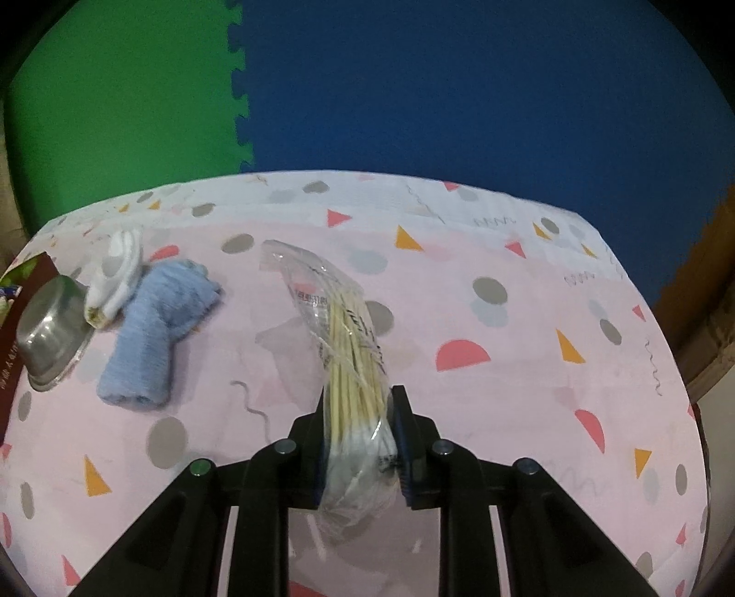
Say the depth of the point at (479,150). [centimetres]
31.1cm

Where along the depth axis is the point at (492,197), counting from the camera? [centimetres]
33.1cm

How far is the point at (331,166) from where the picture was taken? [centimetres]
34.7cm

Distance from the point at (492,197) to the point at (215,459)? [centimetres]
40.8cm

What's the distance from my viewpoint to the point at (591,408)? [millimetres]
144mm

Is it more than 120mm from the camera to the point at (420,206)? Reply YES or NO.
YES

